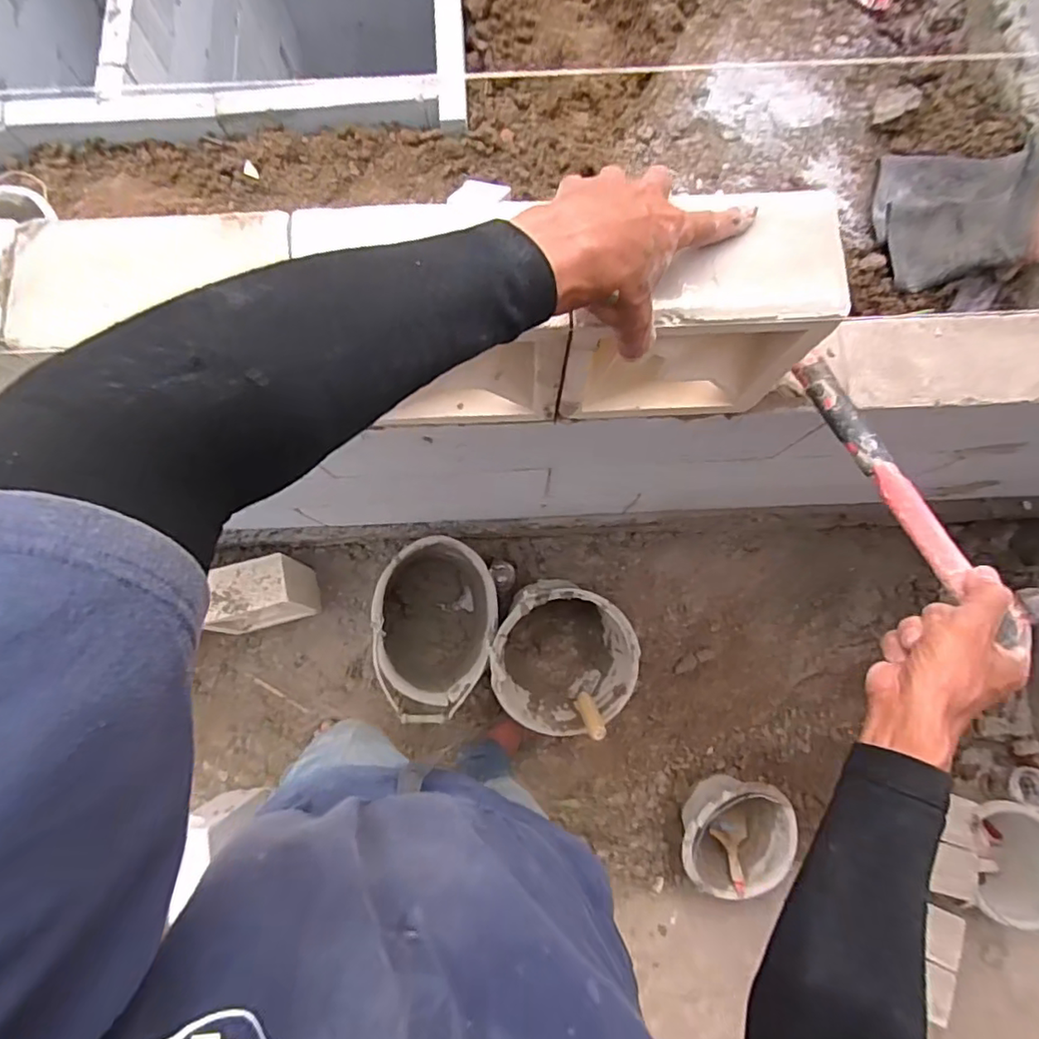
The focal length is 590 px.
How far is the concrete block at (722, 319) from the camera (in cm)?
51.2
